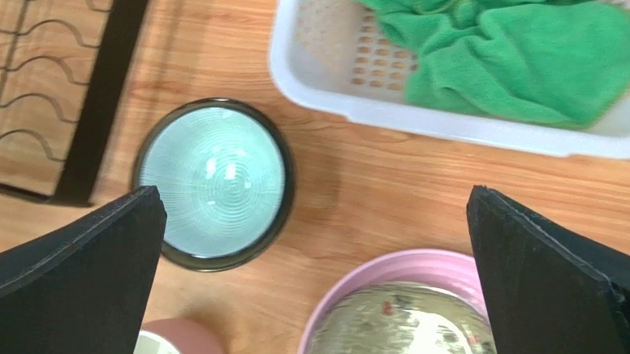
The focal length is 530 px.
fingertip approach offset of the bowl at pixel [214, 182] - 159 mm
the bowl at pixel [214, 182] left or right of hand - left
